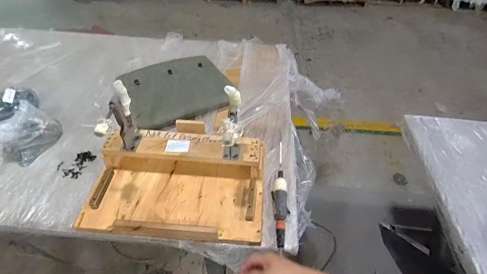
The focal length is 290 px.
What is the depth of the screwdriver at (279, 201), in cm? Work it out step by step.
Edges: (279, 142), (284, 244)
Real size across the view ≈ 32.8 cm
Size in the image = √((284 − 279)² + (244 − 142)²) = 102 px
Distance from the camera = focal length × real size ÷ size in the image = 290 × 32.8 ÷ 102 = 93.3 cm
